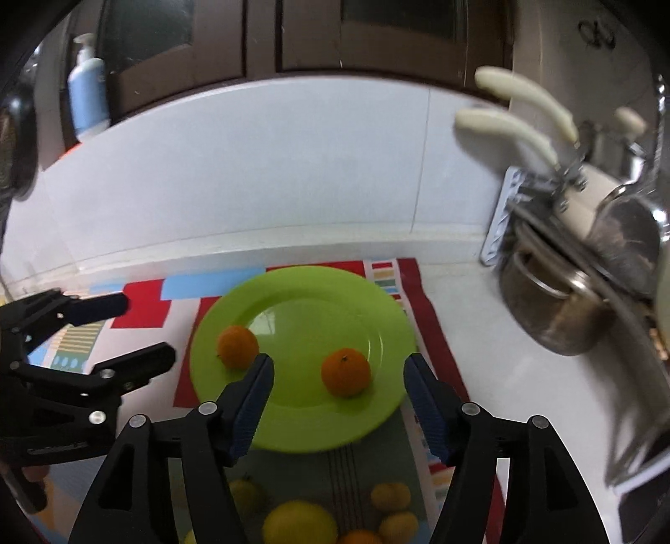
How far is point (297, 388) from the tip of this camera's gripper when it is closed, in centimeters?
11.0

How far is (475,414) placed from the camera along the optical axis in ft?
0.229

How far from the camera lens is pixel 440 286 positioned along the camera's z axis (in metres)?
0.333

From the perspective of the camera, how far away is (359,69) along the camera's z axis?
245 mm

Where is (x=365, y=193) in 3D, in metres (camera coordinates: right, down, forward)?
(0.033, -0.116, 0.306)

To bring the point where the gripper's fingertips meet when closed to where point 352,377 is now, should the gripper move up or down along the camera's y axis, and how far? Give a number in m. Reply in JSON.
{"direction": "down", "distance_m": 0.035}

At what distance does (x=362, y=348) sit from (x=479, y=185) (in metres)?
0.276

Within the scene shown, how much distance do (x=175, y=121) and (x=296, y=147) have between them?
15.2 centimetres

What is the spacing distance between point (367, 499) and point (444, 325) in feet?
0.669

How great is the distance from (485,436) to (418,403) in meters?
0.036

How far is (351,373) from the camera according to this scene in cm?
19.6

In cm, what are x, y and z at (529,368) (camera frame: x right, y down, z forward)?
(22.1, 9.3, 22.8)

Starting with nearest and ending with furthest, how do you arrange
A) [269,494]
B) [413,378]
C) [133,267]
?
[413,378], [269,494], [133,267]

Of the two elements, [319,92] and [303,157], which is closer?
[319,92]

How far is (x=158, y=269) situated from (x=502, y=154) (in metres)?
0.520

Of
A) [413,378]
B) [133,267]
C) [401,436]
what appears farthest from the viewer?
[133,267]

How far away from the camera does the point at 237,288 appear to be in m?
0.293

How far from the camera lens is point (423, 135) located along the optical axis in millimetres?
259

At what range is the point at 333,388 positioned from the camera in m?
0.199

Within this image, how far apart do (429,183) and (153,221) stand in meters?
0.377

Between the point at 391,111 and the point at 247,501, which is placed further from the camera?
the point at 391,111

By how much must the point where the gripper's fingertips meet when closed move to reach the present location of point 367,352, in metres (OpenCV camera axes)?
(0.027, 0.026, 0.114)

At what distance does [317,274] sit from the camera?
0.317m

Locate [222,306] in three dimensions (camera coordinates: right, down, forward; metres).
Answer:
(-0.131, 0.022, 0.272)

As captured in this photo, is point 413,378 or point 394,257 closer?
point 413,378

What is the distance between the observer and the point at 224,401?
0.261 feet

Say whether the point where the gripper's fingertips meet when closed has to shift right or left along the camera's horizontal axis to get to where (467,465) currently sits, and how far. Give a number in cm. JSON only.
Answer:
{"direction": "right", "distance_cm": 3.3}
